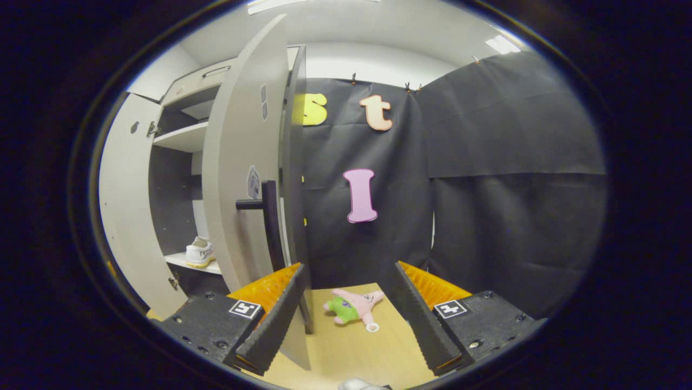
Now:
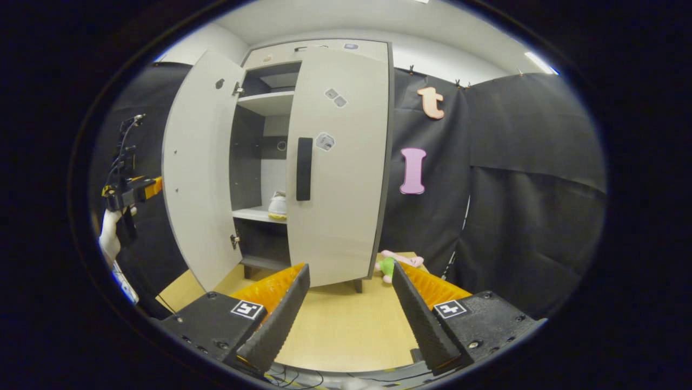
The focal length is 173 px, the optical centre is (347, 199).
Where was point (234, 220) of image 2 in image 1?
[168, 264]
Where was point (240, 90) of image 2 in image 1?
[155, 129]
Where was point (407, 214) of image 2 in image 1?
[363, 244]
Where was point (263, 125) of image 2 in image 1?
[190, 163]
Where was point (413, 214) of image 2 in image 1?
[369, 242]
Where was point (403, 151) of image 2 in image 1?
[346, 175]
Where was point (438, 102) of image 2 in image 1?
[384, 111]
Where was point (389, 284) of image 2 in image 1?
[341, 328]
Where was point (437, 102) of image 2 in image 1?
[383, 111]
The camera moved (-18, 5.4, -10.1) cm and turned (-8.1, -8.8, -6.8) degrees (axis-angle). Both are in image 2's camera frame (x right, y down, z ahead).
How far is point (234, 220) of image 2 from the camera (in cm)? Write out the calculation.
In image 1: (168, 264)
Lens distortion: too large to triangulate
Estimated depth ≈ 51.2 cm
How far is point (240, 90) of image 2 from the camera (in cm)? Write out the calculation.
In image 1: (155, 129)
Lens distortion: too large to triangulate
Estimated depth ≈ 38.2 cm
